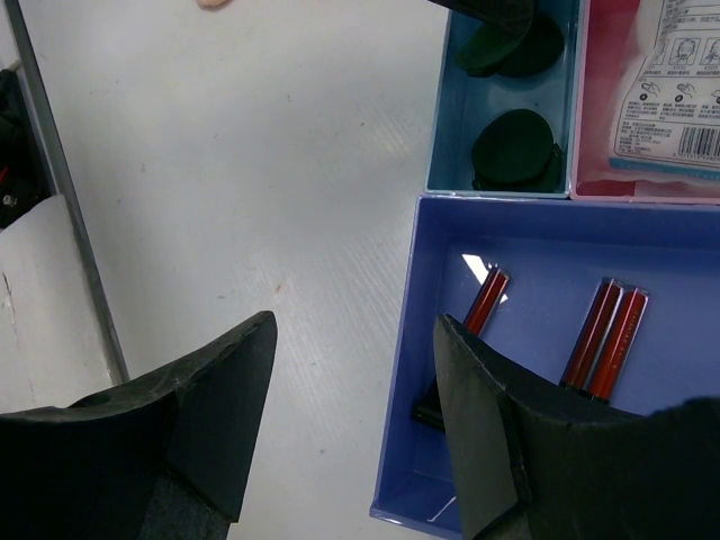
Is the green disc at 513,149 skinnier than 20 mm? No.
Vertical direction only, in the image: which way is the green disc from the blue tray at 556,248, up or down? Up.
